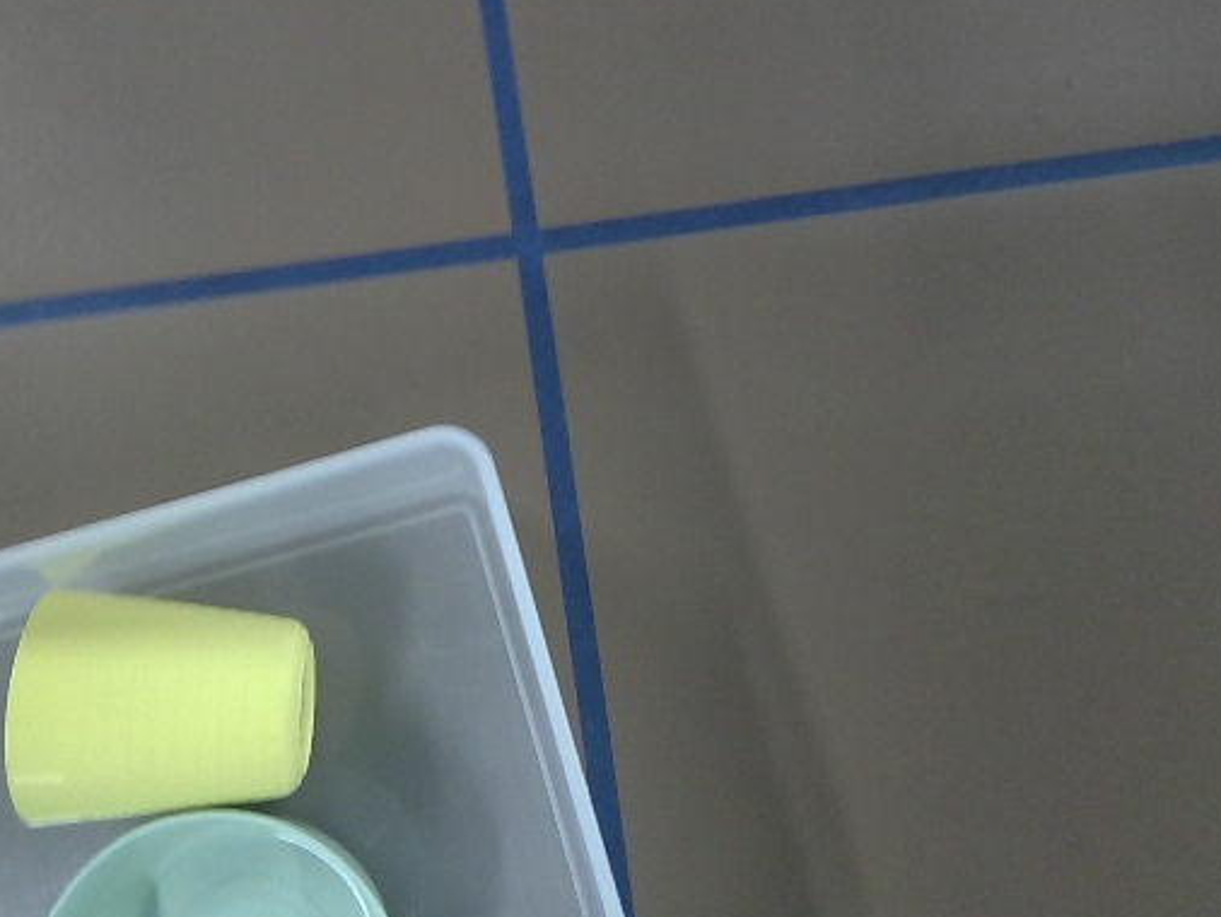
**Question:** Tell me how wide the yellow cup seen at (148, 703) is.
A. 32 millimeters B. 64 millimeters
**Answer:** B

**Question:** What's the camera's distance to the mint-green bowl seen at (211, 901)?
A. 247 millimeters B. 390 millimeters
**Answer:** B

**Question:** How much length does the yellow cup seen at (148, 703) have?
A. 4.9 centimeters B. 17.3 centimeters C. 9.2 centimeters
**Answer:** C

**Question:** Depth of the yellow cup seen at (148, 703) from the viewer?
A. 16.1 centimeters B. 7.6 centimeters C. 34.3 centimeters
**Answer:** C

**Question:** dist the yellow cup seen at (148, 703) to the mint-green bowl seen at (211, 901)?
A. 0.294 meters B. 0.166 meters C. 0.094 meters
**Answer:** C

